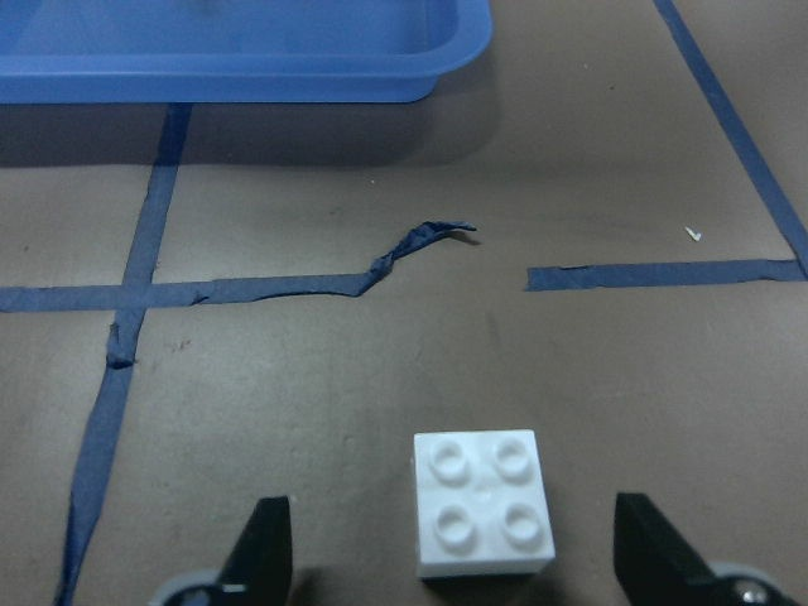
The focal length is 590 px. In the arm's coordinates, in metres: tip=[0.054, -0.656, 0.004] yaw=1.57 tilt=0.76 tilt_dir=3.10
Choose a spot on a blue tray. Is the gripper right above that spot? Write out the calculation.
Blue tray: at (388, 59)
Where the gripper would land: (449, 514)
Offset right in the image ≈ -0.018 m
Offset up in the image ≈ 0.156 m
Image right, in the arm's axes = (cos(yaw), sin(yaw)) = (cos(1.57), sin(1.57)) = (0.001, 1.000)
Image up, in the arm's axes = (-sin(yaw), cos(yaw)) = (-1.000, 0.001)
Move = offset right × image right + offset up × image up = -0.018 × (0.001, 1.000) + 0.156 × (-1.000, 0.001) = (-0.156, -0.018) m
New position = tip + move = (0.054, -0.656) + (-0.156, -0.018) = (-0.102, -0.674) m
Length of the move = √((-0.156)² + (-0.018)²) = 0.157 m
Lined up (within 0.02 m)? 0.157 ≥ 0.02, so no
